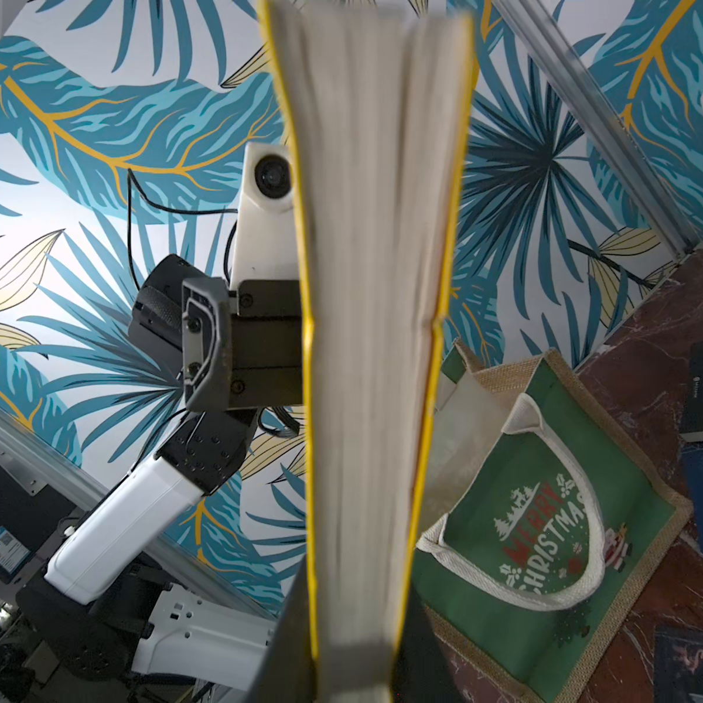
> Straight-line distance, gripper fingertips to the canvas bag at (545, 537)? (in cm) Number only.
35.0
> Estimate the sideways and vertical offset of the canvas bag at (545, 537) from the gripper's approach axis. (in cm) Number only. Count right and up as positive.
(18.2, -22.7)
